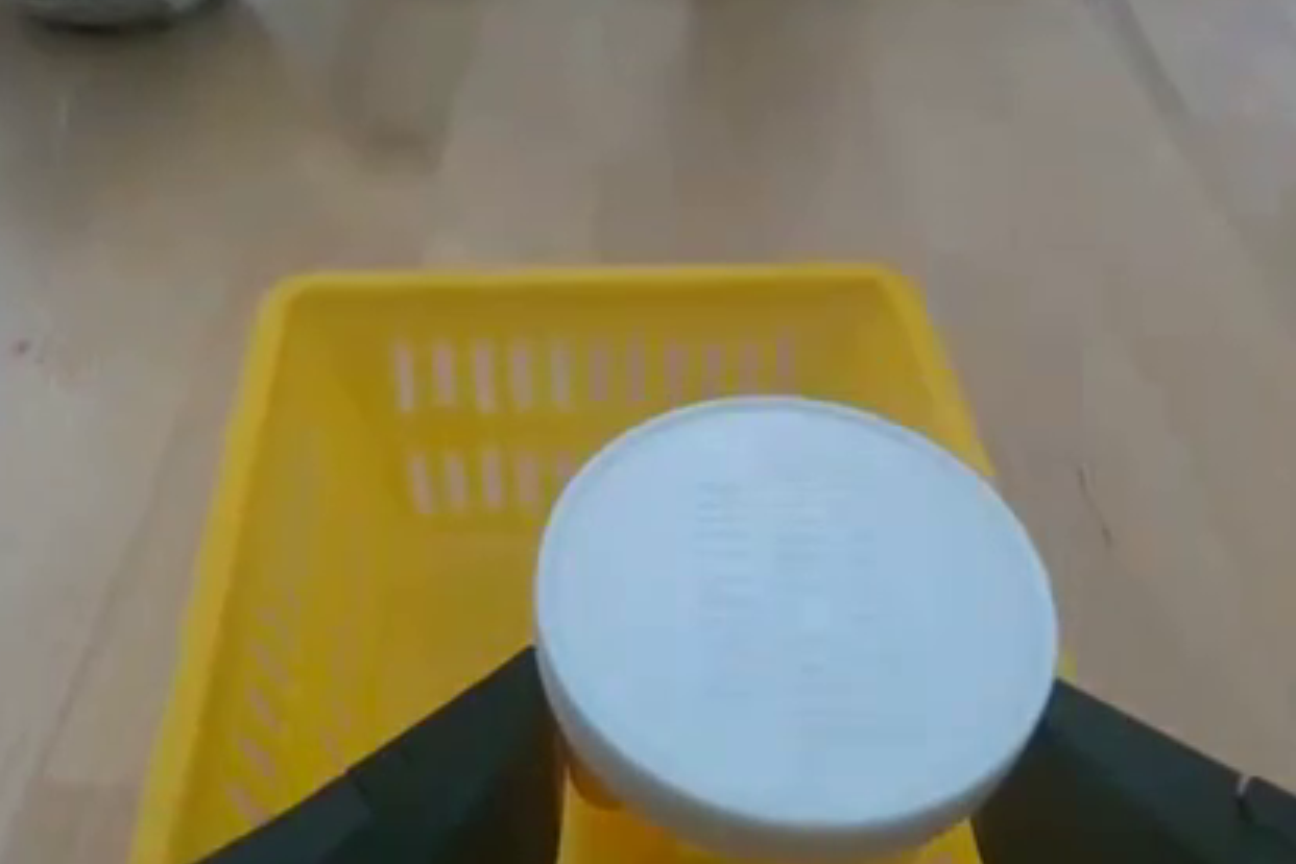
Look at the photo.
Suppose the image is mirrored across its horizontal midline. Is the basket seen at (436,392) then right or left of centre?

left

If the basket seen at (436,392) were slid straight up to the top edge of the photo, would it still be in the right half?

no

